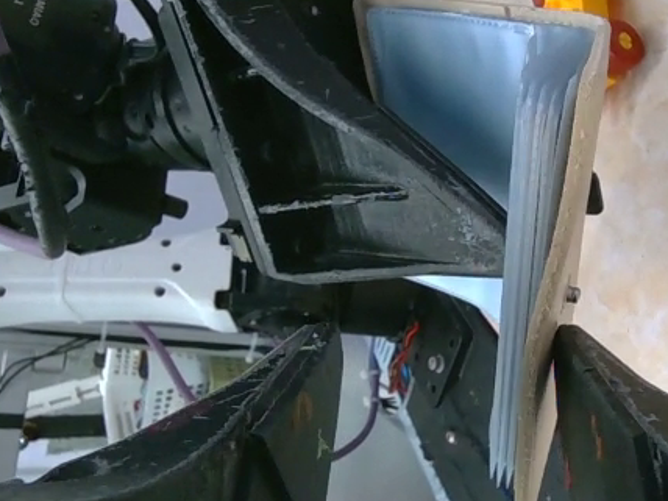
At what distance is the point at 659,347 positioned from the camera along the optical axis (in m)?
0.299

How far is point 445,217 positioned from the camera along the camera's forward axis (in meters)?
0.163

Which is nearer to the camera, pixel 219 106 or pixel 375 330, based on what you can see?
pixel 219 106

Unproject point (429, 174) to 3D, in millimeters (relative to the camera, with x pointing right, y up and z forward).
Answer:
(23, 18, 160)

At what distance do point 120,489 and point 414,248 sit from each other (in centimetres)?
12.1

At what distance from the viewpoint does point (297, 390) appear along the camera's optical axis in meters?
0.110

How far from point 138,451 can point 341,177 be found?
115 millimetres

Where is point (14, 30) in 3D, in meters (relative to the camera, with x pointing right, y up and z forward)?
(-0.101, 0.071, 0.238)

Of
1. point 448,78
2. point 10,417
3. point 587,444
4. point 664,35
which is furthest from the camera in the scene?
point 10,417

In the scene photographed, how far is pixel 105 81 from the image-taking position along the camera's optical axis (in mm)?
262

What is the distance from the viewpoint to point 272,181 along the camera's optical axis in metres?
0.195

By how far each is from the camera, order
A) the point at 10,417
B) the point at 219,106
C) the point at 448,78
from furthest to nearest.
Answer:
the point at 10,417
the point at 219,106
the point at 448,78

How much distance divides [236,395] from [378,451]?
51.4 cm

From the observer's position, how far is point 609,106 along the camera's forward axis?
1.161ft

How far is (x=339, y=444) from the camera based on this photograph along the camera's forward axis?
0.682m

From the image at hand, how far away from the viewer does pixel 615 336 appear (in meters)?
0.330

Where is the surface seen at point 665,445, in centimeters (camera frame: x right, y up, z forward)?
(3.9, -2.3, 7.5)

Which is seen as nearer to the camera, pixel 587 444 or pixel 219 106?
pixel 587 444

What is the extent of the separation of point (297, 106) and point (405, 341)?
1.242 ft

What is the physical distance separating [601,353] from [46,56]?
0.211 metres

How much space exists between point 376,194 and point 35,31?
0.138 metres

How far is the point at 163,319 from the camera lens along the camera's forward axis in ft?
1.634

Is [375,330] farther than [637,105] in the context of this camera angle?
Yes
